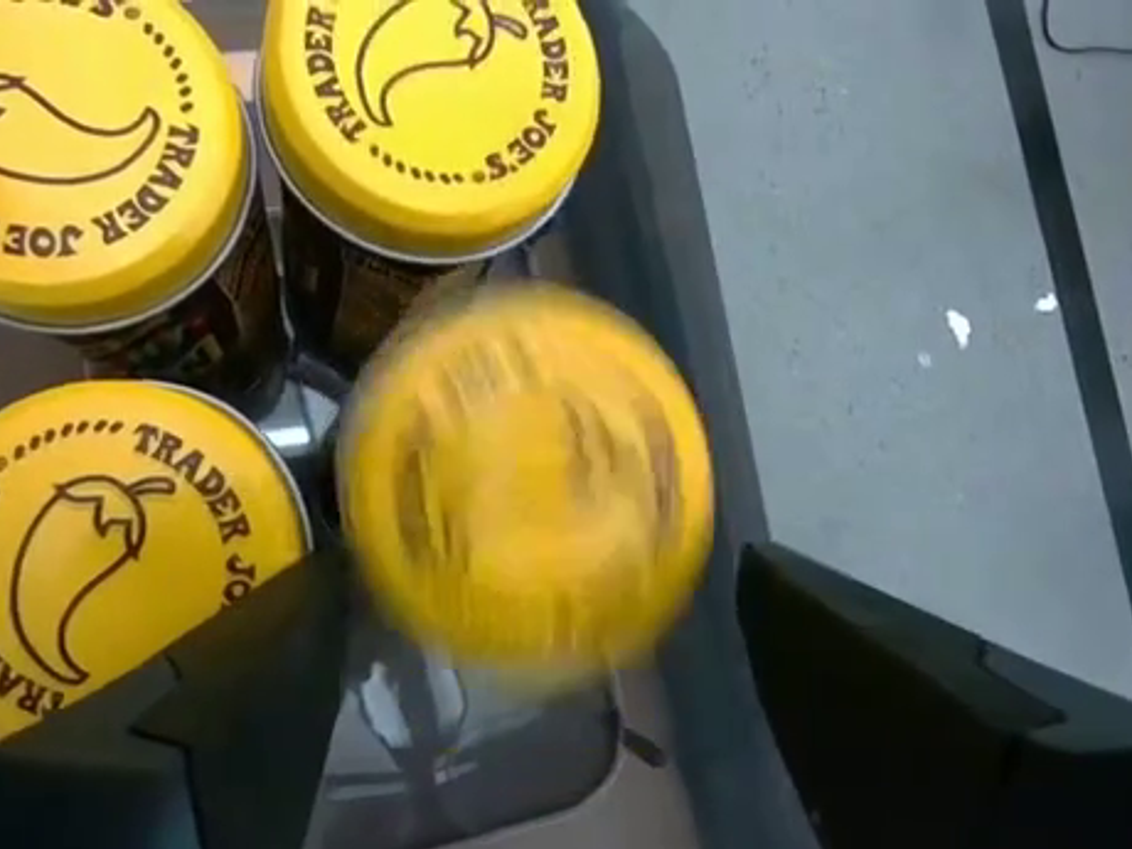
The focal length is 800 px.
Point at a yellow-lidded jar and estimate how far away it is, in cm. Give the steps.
Pixel: (525, 483)
Edge pixels: (343, 521), (707, 448)
Apparent span = √((707 - 343)² + (521 - 448)²) = 371 px
Actual span ≈ 4.9 cm
Distance = focal length · actual span / apparent span = 800 · 4.9 / 371 = 10.6 cm
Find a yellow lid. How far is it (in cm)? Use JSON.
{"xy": [109, 518], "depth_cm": 9.4}
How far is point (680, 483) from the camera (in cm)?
10.3
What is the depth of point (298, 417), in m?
0.204
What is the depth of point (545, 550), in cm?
9.9
